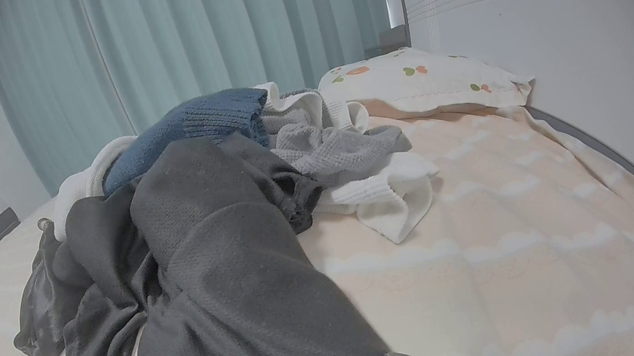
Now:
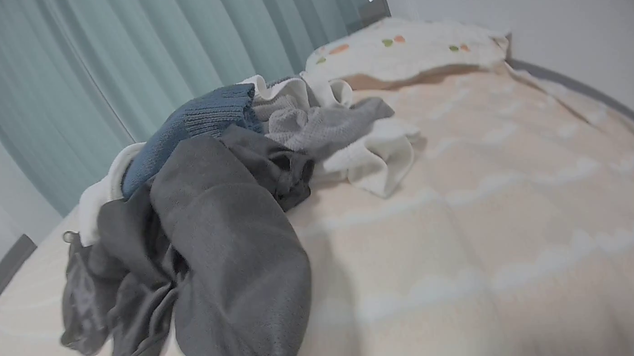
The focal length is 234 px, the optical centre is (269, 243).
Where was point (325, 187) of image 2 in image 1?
[329, 219]
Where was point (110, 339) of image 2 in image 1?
[63, 355]
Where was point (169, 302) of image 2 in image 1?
[133, 328]
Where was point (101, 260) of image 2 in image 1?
[65, 263]
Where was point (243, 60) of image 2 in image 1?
[257, 67]
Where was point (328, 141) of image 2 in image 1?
[342, 168]
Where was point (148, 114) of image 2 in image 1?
[154, 106]
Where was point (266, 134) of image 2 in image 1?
[272, 149]
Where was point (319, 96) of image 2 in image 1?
[334, 116]
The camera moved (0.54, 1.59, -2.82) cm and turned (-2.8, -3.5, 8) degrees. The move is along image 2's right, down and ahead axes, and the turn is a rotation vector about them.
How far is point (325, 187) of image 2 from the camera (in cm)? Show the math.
In image 1: (329, 219)
Lens distortion: small
Corrected for the turn = (329, 219) rotated by (2.8, 3.5, -8) degrees = (340, 198)
Parallax in x = 340 - 325 = 15 px
Pixels from centre = 340 - 269 = 71 px
Depth = (focal length * move right - pixels from centre * move ahead) / parallax = (234 * 0.54 - 71 * (-2.82)) / 15 = (126.36 - (-200.22)) / 15 = 326.58 / 15 = 21.8 cm
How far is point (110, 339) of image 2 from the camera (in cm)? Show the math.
In image 1: (63, 355)
Lens distortion: too large to triangulate
Depth ≈ 19.1 cm
